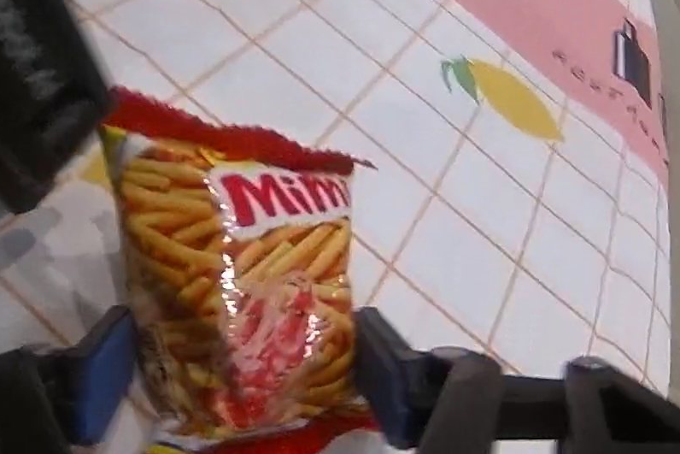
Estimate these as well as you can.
Looking at the picture, what's the actual width of the red stick-snack bag at <234, 216>, in m? Leave out the unit. 0.041
Can you tell how far the red stick-snack bag at <234, 216> is from the camera, in m? Leave out the unit. 0.110
